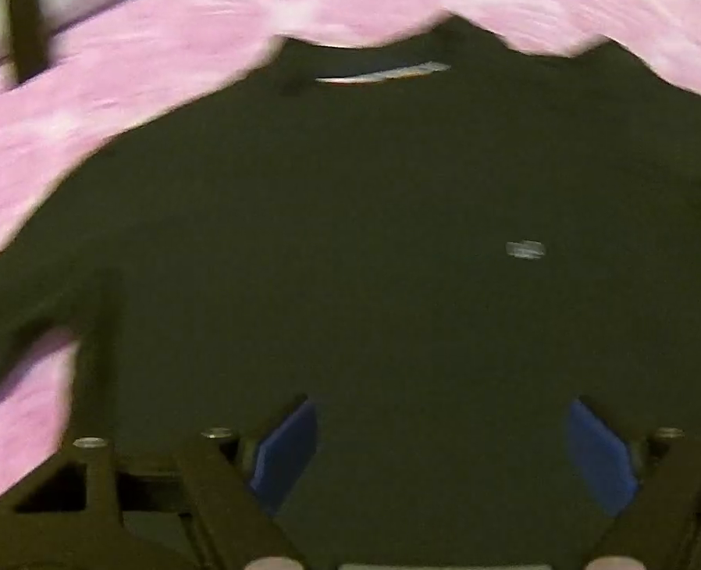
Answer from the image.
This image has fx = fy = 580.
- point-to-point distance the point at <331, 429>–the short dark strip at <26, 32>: 24.3 inches
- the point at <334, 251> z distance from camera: 15.0 inches
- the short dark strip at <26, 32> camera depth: 23.6 inches
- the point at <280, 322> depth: 14.3 inches
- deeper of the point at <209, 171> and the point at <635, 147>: the point at <209, 171>
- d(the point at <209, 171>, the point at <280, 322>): 5.8 inches
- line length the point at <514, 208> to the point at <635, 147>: 4.1 inches
